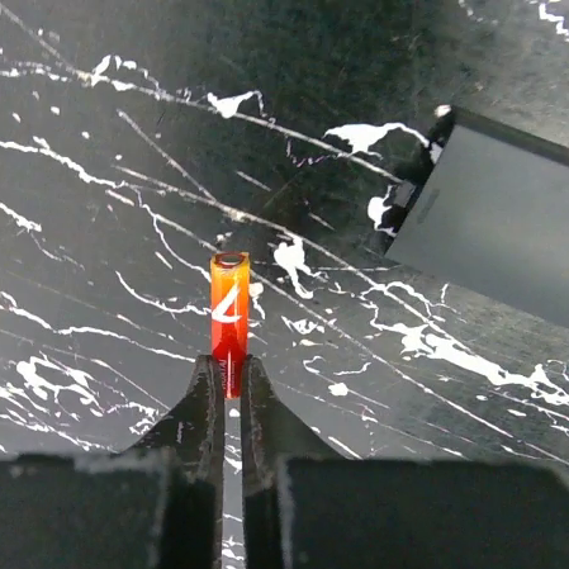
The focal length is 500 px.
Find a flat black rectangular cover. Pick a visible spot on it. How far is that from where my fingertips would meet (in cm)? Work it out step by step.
Where the fingertips would meet: pixel (236, 374), depth ~ 14.9 cm
Flat black rectangular cover: pixel (522, 236), depth ~ 11.8 cm
Forward = object depth - fingertip depth = 11.8 - 14.9 = -3.1 cm
Right of the fingertips ~ 6.9 cm
Down from the fingertips ~ -3.7 cm
Straight-line distance = sqrt(forward**2 + right**2 + down**2) = sqrt((-3.1)**2 + 6.9**2 + (-3.7)**2) = 8.4 cm
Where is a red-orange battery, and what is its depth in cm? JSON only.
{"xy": [230, 316], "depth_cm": 13.2}
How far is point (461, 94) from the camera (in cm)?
10.8
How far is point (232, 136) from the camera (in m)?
0.13
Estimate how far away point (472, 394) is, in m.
0.16
